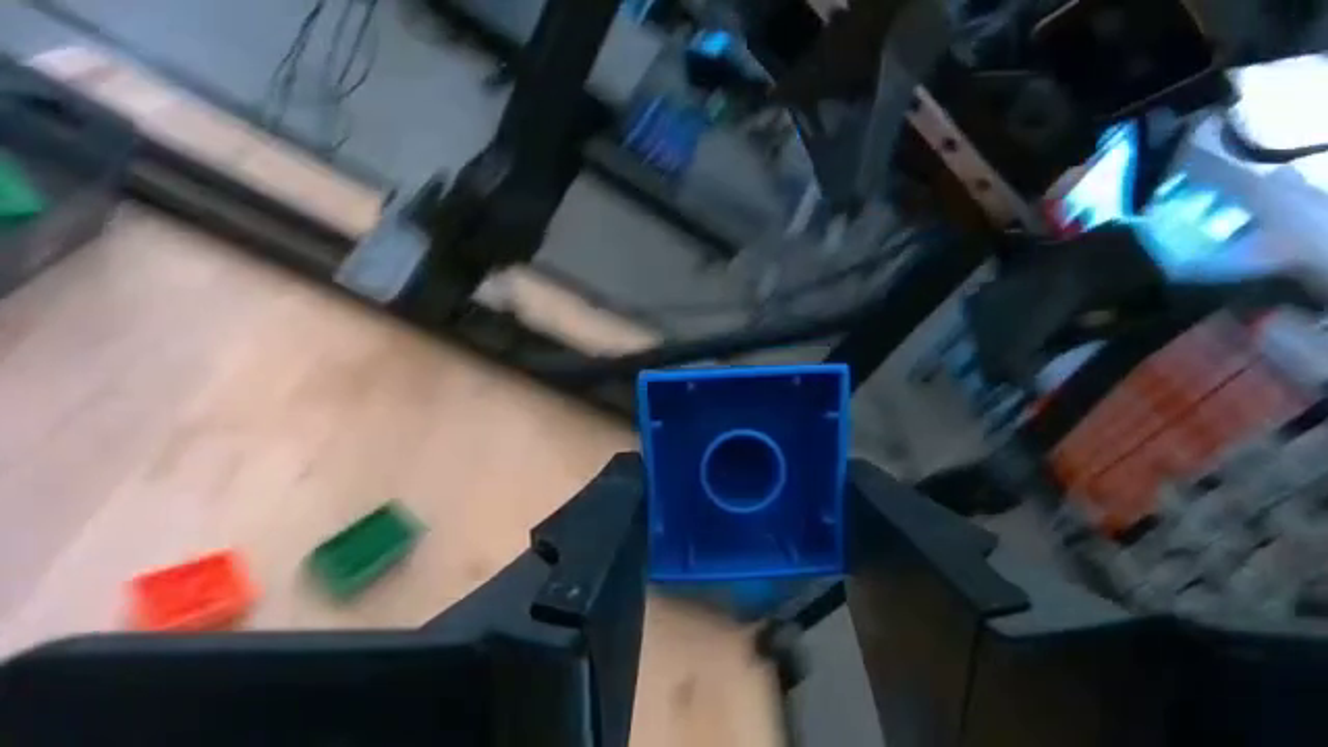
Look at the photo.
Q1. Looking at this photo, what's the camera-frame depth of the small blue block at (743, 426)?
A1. ~0.103 m

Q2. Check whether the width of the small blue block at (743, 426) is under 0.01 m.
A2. no

